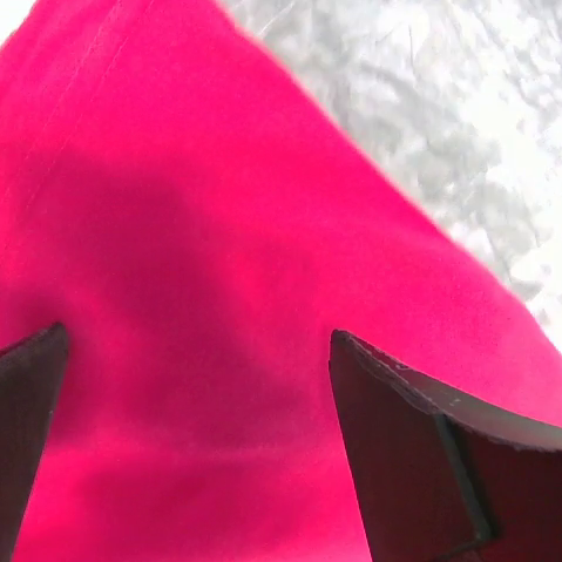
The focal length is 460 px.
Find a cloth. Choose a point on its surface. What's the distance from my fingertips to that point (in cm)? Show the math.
Where the fingertips would meet: at (195, 338), depth ≈ 14.9 cm
Cloth: at (134, 183), depth ≈ 13.9 cm
Ahead = object depth − fingertip depth = 13.9 − 14.9 = -1.0 cm
Right of the fingertips ≈ -1.8 cm
Down from the fingertips ≈ -4.8 cm
Straight-line distance = √(ahead² + right² + down²) = √((-1.0)² + (-1.8)² + (-4.8)²) = 5.2 cm
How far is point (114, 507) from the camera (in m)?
0.154
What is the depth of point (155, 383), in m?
0.152
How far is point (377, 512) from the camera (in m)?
0.104
